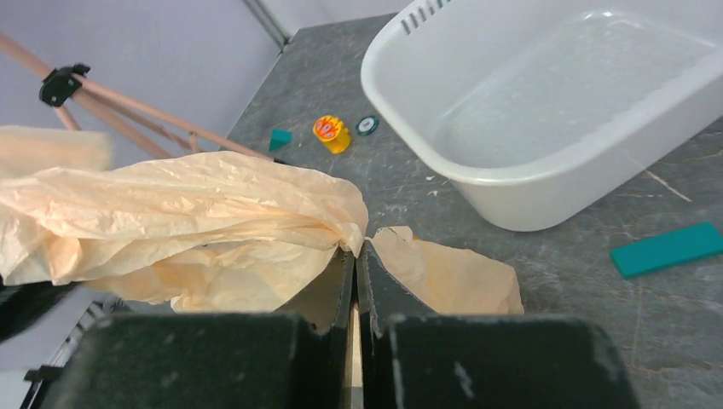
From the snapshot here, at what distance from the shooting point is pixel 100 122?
0.66m

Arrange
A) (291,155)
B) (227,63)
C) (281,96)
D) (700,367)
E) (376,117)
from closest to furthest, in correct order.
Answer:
1. (700,367)
2. (376,117)
3. (291,155)
4. (281,96)
5. (227,63)

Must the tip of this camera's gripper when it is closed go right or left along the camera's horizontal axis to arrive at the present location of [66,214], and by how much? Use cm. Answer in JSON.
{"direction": "left", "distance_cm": 8.8}

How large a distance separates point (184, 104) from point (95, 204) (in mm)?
752

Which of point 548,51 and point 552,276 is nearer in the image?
point 552,276

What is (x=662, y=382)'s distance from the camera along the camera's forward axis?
0.902 feet

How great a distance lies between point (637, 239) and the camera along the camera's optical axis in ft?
1.08

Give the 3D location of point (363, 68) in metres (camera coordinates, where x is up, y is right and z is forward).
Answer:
(0.152, 0.004, 0.405)

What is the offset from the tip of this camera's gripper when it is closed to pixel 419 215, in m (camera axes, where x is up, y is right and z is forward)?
(0.006, 0.074, 0.302)

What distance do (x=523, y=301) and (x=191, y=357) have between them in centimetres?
36.9

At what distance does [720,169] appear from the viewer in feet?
1.06

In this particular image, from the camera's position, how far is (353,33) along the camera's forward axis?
2.428 ft

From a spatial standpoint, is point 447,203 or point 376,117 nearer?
point 447,203

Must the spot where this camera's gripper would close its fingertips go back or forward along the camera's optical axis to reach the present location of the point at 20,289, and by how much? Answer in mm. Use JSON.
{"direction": "forward", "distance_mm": 30}

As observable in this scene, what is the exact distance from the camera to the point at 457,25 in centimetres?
44.0

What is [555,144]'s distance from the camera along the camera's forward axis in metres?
0.41

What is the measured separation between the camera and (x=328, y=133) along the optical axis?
0.57 meters

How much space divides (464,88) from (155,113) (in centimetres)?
43.1

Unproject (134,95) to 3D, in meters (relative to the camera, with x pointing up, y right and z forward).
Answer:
(0.211, -0.431, 0.698)

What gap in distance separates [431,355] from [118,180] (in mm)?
116

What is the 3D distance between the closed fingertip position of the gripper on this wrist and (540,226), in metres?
0.27

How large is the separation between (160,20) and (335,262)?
2.630ft

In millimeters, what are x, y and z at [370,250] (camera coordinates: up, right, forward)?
(-15, 4, 127)

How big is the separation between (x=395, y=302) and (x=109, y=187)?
0.306ft

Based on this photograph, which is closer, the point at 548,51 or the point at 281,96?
the point at 548,51

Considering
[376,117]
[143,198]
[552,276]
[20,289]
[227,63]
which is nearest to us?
[143,198]

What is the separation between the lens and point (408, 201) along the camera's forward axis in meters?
0.47
